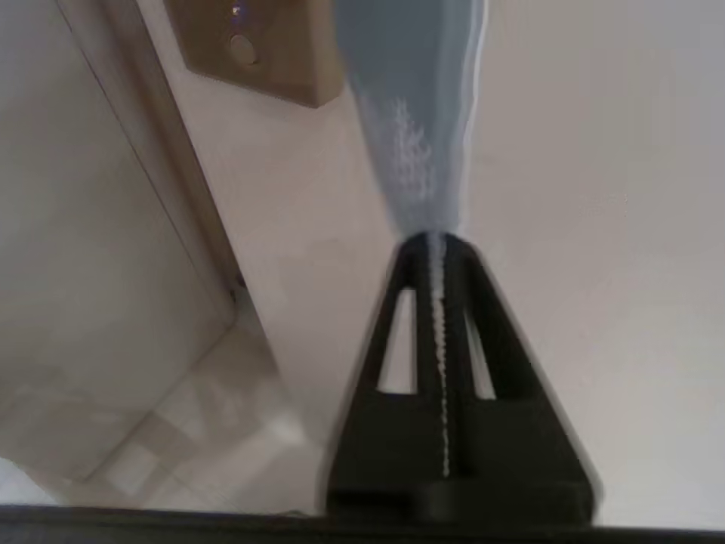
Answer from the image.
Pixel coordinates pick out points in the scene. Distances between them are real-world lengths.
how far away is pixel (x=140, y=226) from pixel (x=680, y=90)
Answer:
Estimated: 76.8 cm.
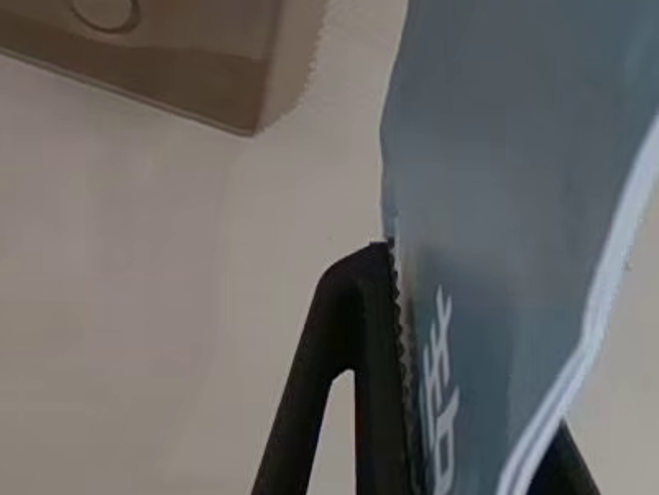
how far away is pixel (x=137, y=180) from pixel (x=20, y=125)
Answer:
Estimated: 3.2 cm.
